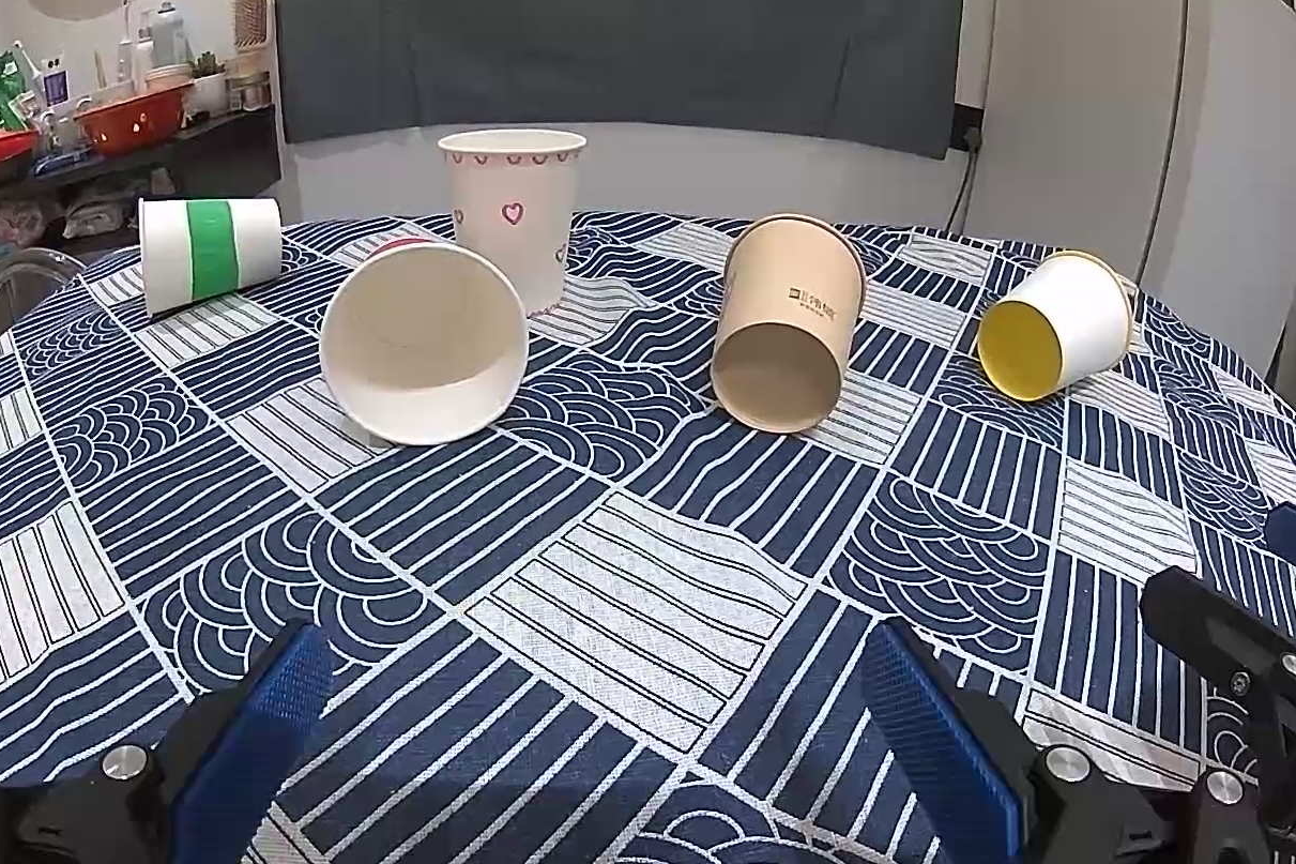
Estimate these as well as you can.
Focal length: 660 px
Question: The green-banded cup near <210, 255> is staying where it is; to get the brown cup near <788, 320> there, must it go farther from the camera or closer to it? Format: JSON
Answer: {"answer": "farther"}

Question: For grasp planning: is the width of the brown cup near <788, 320> more than 1 in? Format: JSON
Answer: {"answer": true}

Question: Reply with right or left: which side of the brown cup near <788, 320> is the green-banded cup near <210, 255> on in the image? Format: JSON
Answer: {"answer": "left"}

